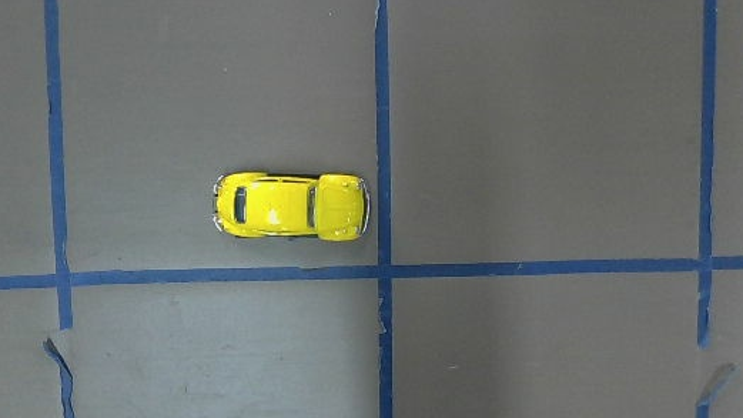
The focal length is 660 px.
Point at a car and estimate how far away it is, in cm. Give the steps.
Location: (290, 206)
Edge pixels: (212, 205), (371, 208)
Apparent size = sqrt((371 - 212)^2 + (208 - 205)^2) = 159 px
Physical size: about 11.7 cm
Depth = focal length * physical size / apparent size = 660 * 11.7 / 159 = 48.6 cm
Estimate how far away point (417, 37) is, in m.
0.49
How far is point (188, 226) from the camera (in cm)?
50.1
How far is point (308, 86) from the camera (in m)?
0.49
